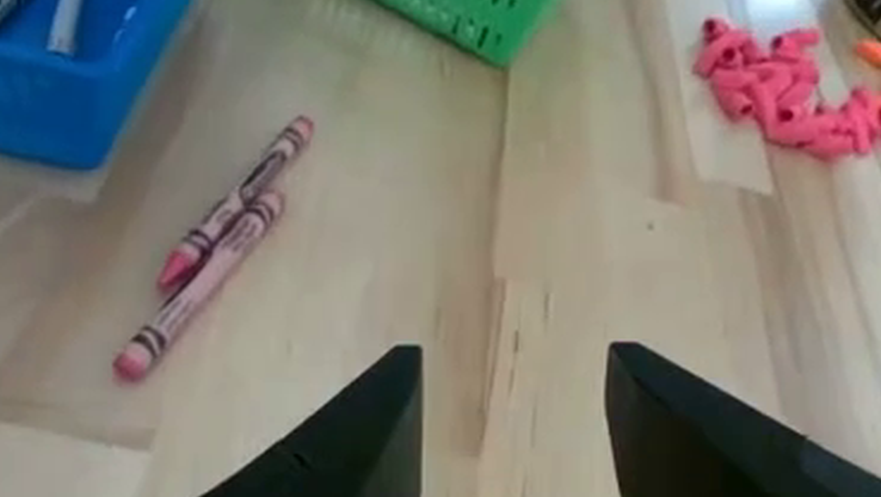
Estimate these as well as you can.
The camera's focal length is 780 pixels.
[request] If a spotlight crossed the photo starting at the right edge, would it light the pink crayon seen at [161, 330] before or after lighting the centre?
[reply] after
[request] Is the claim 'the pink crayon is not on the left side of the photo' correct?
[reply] no
